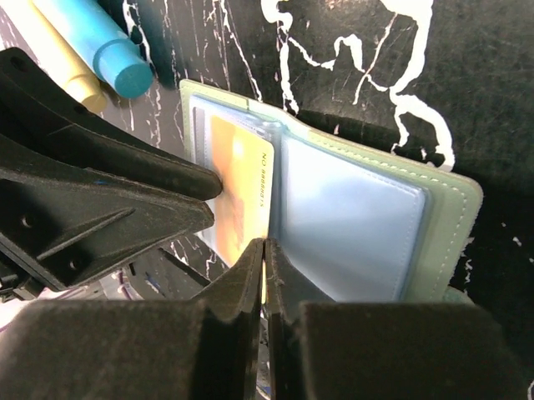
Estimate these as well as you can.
If the photo were cut along a vertical line running between the blue cylinder at pixel (101, 43) and the orange credit card at pixel (244, 157), which piece would hold the orange credit card at pixel (244, 157), the right or left one?
right
Seen from in front of a backlit sign showing this photo, does the orange credit card at pixel (244, 157) appear to the left or right of the blue cylinder at pixel (101, 43)?
right
Suppose the image is mirrored top-to-bottom; is the blue cylinder at pixel (101, 43) then positioned lower in it than the orange credit card at pixel (244, 157)?
yes
Which side, left or right, should the arm veer to deliberately nudge the grey-green bifold card holder at pixel (373, 222)?
right
